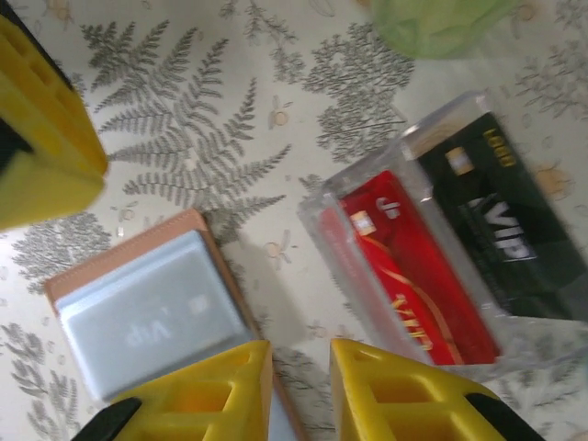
**how far left or right do the fingers have to go to be in line with the red credit card near (405, 266)
Round it. Write numbers in words.**
right five centimetres

**How far off are the gripper fingertips from the black credit card near (500, 220)? Round it. Write numbers in words.**
ten centimetres

**how far ahead of the gripper tips is the red credit card near (405, 266) along its axis
Round it. Write numbers in words.**
six centimetres

